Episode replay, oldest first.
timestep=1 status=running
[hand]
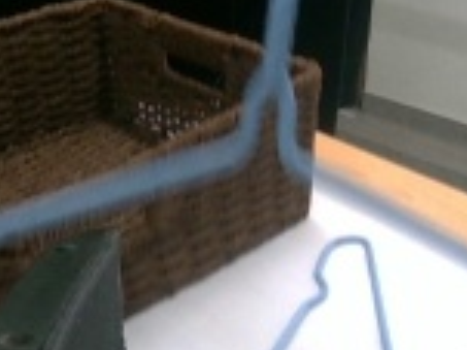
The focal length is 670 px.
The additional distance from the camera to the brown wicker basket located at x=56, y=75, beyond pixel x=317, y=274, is 6 in.
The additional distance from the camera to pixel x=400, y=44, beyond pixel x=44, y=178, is 56 in.
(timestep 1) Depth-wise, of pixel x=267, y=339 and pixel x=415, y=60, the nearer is pixel x=267, y=339.
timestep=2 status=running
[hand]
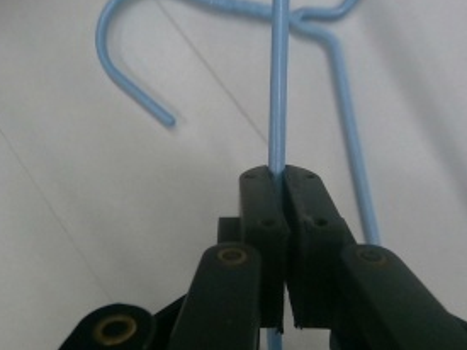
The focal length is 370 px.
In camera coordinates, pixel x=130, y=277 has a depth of 6 in.
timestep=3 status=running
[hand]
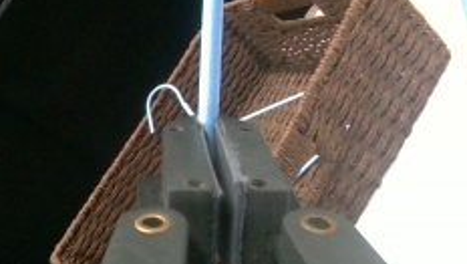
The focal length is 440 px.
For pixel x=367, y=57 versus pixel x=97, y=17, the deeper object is pixel x=97, y=17.
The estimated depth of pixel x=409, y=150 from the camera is 15 in.
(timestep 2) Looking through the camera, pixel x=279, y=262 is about 3 in away.
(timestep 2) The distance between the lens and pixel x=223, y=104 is 6 in.
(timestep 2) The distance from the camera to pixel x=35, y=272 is 6 in.
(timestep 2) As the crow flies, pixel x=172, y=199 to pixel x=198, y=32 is 3 in.
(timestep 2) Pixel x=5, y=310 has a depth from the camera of 6 in.
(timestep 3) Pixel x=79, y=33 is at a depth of 42 in.
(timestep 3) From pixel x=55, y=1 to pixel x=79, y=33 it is 4 in.
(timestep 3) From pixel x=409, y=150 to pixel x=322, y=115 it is 4 in.
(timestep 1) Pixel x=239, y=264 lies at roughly 18 in from the camera.
